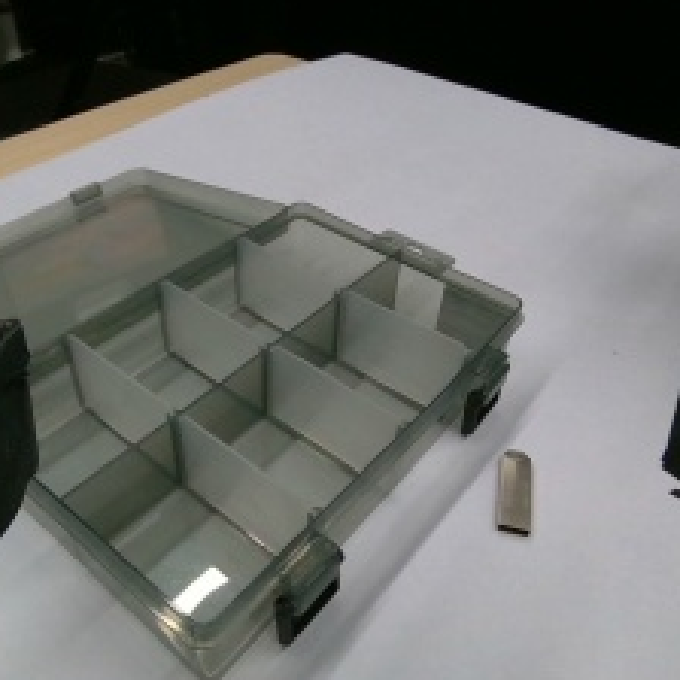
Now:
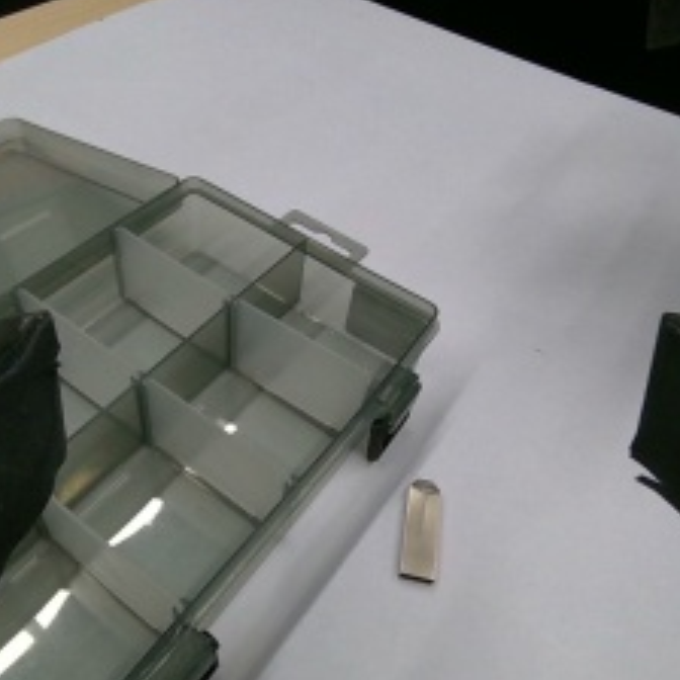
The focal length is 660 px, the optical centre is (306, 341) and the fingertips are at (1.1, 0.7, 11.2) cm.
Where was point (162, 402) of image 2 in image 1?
[288, 368]
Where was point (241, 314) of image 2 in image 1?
[349, 303]
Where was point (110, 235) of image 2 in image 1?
[232, 248]
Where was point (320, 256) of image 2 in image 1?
[413, 263]
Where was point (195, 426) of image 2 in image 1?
[319, 388]
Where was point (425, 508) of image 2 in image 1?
[518, 472]
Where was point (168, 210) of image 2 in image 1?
[276, 232]
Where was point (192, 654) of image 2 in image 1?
[323, 557]
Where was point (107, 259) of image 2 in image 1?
[227, 271]
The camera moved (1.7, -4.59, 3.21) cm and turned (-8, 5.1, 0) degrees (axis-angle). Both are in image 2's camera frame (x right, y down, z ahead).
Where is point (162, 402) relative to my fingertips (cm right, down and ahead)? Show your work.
In image 1: (288, 368)
Lens distortion: small
With the camera's turn undone = (288, 368) rotated by (8, -5.1, 0) degrees = (229, 275)
Parallax in y = 275 − 402 = -127 px
Pixels from centre = 275 − 341 = -66 px
Depth = (focal length × move down − pixels from centre × move ahead) ÷ parallax = (660 × (-4.59) − (-66) × 3.21) ÷ (-127) = (-3029.4 − (-211.86)) ÷ (-127) = -2817.54 ÷ (-127) = 22.2 cm
Right of the camera = (x − centre x) × depth ÷ focal length = (162 − 306) × 22.2 ÷ 660 = -4.8 cm
Down from the camera = (y − centre y) × depth ÷ focal length = (402 − 341) × 22.2 ÷ 660 = 2.1 cm
From the fingertips = (right, down, depth) − fingertips = (-4.8, 2.1, 22.2) − (1.1, 0.7, 11.2) = (-5.9, 1.4, 11.0) cm
Is that point where the fingertips would close? no
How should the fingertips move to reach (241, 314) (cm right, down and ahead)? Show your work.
In image 1: (349, 303)
Lens distortion: small
With the camera's turn undone = (349, 303) rotated by (8, -5.1, 0) degrees = (290, 209)
Parallax in y = 209 − 314 = -105 px
Pixels from centre = 209 − 341 = -132 px
Depth = (focal length × move down − pixels from centre × move ahead) ÷ parallax = (660 × (-4.59) − (-132) × 3.21) ÷ (-105) = (-3029.4 − (-423.72)) ÷ (-105) = -2605.68 ÷ (-105) = 24.8 cm
Right of the camera = (x − centre x) × depth ÷ focal length = (241 − 306) × 24.8 ÷ 660 = -2.4 cm
Down from the camera = (y − centre y) × depth ÷ focal length = (314 − 341) × 24.8 ÷ 660 = -1.0 cm
From the fingertips = (right, down, depth) − fingertips = (-2.4, -1.0, 24.8) − (1.1, 0.7, 11.2) = (-3.5, -1.7, 13.6) cm
Is that point where the fingertips would close? no
